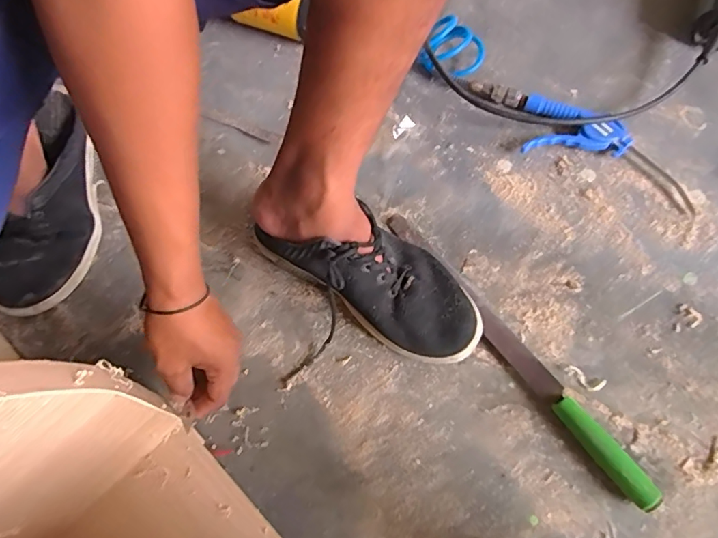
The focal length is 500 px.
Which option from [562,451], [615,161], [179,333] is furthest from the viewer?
[615,161]

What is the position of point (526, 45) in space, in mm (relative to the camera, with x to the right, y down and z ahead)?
(240, -321, 713)

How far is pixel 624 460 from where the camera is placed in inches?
17.32

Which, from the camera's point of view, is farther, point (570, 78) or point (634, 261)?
point (570, 78)

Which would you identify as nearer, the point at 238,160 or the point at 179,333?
the point at 179,333

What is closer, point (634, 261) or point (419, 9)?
point (419, 9)

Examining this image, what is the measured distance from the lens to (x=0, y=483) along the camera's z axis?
0.316 m

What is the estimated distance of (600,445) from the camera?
0.445 m

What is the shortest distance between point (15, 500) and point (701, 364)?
0.602 metres

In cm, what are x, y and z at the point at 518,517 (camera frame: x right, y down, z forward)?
(14.2, 22.1, 44.3)

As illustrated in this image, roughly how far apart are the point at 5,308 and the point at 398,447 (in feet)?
1.434

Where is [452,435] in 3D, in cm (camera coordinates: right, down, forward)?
(8.9, 15.9, 47.5)

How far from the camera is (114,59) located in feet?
0.847

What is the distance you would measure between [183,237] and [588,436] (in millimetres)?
388

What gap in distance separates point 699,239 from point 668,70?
25.8cm

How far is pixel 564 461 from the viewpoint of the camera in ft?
1.512

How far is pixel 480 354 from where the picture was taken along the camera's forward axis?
0.506m

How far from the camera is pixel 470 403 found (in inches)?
19.10

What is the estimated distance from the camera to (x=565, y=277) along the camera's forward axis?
0.541 m

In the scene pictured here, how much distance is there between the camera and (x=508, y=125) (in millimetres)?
638

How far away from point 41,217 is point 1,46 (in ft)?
0.808

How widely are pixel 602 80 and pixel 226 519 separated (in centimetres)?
67.8

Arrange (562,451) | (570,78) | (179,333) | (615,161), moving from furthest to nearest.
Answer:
(570,78) > (615,161) > (562,451) > (179,333)
